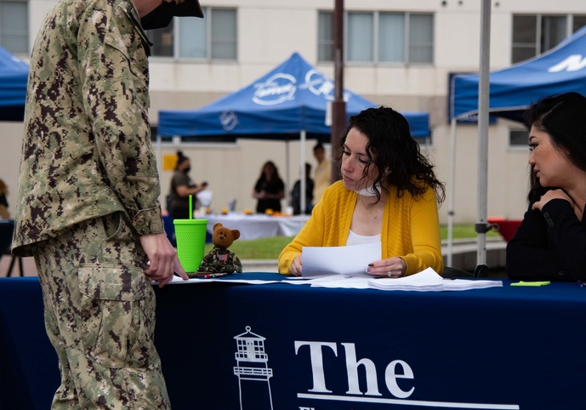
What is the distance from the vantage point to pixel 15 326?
3448mm

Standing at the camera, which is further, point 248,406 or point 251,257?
point 251,257

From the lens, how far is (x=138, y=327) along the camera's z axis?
274 centimetres

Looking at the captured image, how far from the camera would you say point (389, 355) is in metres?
2.91

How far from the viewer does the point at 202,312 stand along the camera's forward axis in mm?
3188

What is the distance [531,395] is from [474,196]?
24.7m

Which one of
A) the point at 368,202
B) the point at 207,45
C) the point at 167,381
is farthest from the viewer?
the point at 207,45

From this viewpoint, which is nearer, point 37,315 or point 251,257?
point 37,315

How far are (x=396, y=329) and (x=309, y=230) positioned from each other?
1333 millimetres

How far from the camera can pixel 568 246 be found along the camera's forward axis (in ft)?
10.4

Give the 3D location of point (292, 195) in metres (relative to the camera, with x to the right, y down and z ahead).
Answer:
(-0.02, -0.19, 18.99)

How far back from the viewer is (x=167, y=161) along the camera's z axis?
2195 cm

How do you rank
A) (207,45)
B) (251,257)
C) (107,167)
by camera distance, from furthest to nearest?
1. (207,45)
2. (251,257)
3. (107,167)

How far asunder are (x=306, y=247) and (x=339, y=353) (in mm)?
622

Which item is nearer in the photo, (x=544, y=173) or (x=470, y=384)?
(x=470, y=384)

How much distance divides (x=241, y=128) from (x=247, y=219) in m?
1.50

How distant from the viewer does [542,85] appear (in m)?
9.50

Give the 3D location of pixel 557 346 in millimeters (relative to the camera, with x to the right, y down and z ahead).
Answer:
(752, 402, 2683)

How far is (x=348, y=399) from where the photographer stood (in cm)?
296

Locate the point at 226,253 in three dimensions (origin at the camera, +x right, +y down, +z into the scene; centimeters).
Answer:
(-25, 18, 354)

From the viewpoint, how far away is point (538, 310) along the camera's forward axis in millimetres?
2691

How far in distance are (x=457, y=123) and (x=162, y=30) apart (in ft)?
28.0

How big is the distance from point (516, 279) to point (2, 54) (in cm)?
877
